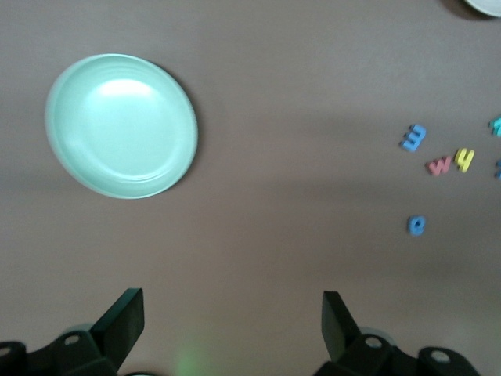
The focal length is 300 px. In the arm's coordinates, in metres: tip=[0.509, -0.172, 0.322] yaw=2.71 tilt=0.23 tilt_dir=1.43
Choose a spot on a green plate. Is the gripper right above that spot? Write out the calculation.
Green plate: pixel (120, 121)
Where the gripper would land: (231, 167)
Gap right in the image ≈ -0.157 m
Gap up in the image ≈ 0.074 m
Image right, in the arm's axes = (cos(yaw), sin(yaw)) = (cos(2.71), sin(2.71)) = (-0.908, 0.418)
Image up, in the arm's axes = (-sin(yaw), cos(yaw)) = (-0.418, -0.908)
Move = gap right × image right + gap up × image up = -0.157 × (-0.908, 0.418) + 0.074 × (-0.418, -0.908) = (0.112, -0.133) m
Goal = tip + move = (0.509, -0.172) + (0.112, -0.133) = (0.621, -0.305) m
Distance to move = √(0.112² + (-0.133)²) = 0.174 m
Lined up (within 0.02 m)? 0.174 ≥ 0.02, so no
